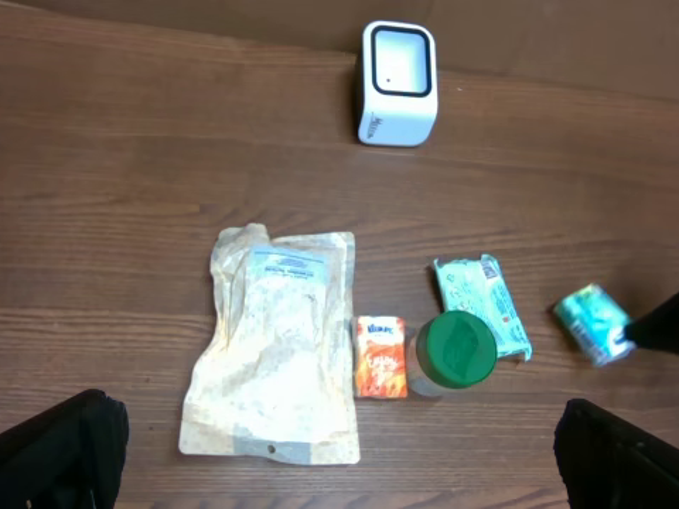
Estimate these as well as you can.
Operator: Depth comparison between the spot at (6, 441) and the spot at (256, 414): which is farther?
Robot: As for the spot at (6, 441) and the spot at (256, 414), the farther away is the spot at (256, 414).
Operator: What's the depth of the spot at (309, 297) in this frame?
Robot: The spot at (309, 297) lies at roughly 44.1 centimeters from the camera.
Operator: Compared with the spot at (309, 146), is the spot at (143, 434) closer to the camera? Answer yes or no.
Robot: Yes
